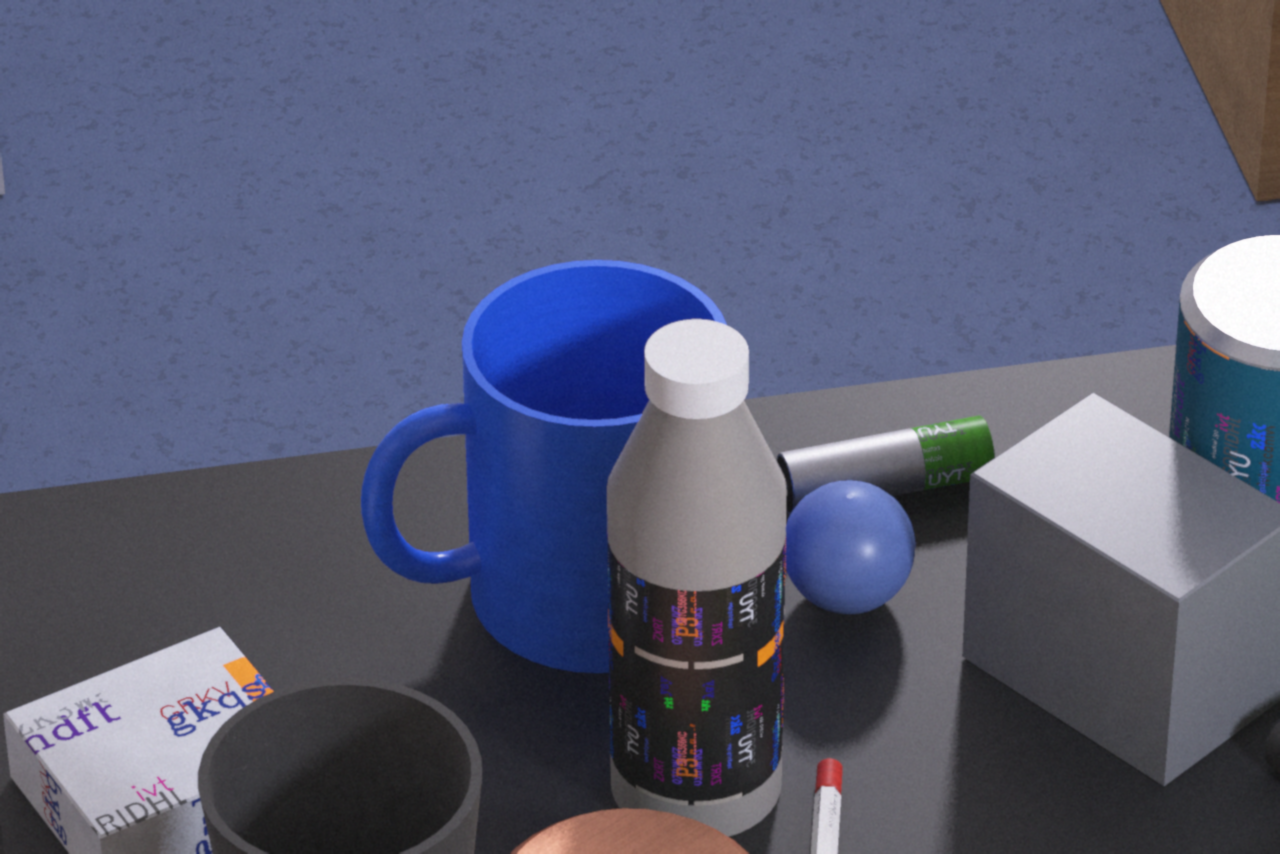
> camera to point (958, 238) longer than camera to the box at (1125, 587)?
yes
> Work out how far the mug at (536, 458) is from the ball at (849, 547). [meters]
roughly 0.11 meters
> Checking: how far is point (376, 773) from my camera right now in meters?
roughly 1.46 meters
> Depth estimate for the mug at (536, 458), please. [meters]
roughly 1.56 meters
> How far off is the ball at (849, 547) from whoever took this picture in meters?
roughly 1.61 meters
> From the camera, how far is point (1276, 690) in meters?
roughly 1.60 meters
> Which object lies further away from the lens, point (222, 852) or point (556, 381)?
point (556, 381)
